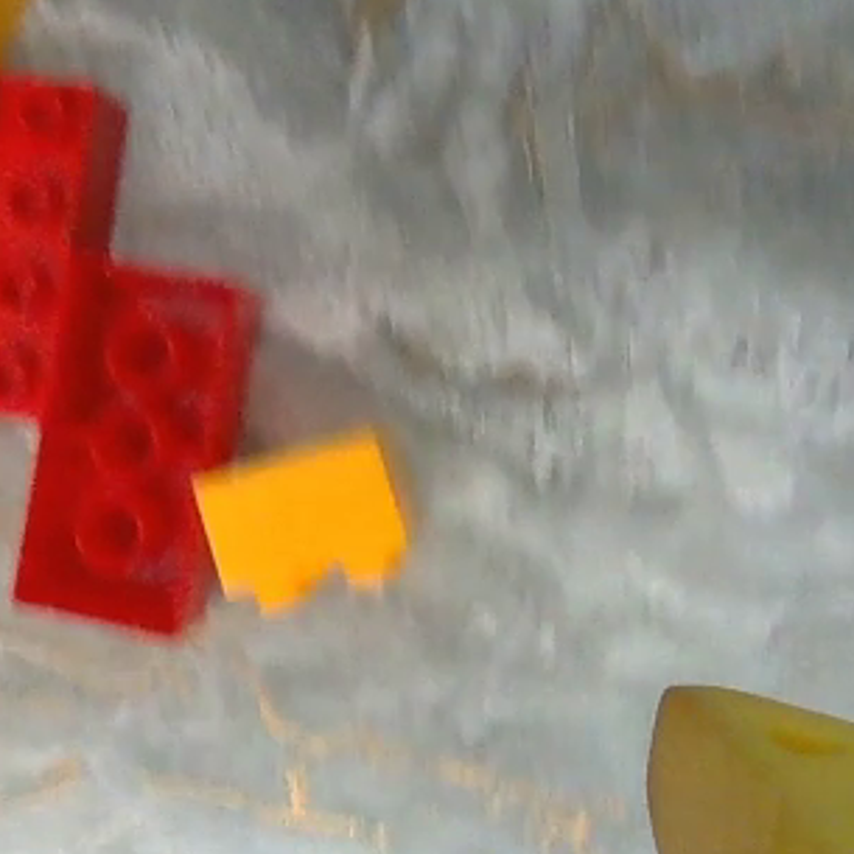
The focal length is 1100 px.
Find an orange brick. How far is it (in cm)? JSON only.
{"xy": [301, 516], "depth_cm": 17.8}
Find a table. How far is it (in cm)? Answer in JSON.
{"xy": [743, 82], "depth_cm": 19.7}
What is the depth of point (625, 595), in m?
0.196
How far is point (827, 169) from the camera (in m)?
0.193
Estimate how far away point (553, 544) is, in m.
0.199
